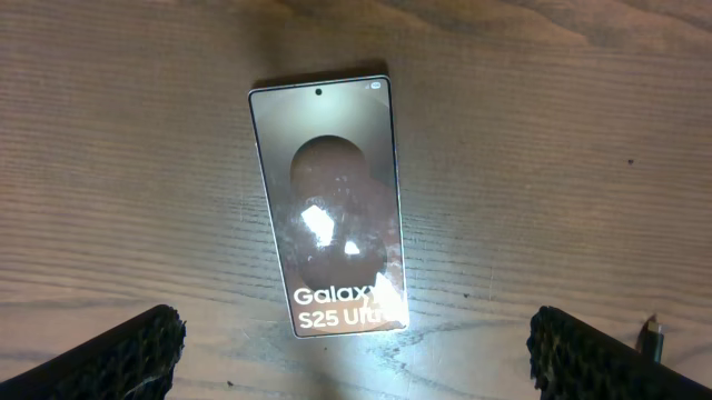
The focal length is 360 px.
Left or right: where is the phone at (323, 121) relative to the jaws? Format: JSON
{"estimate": "left"}
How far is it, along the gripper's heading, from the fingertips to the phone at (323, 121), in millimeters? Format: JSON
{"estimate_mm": 126}
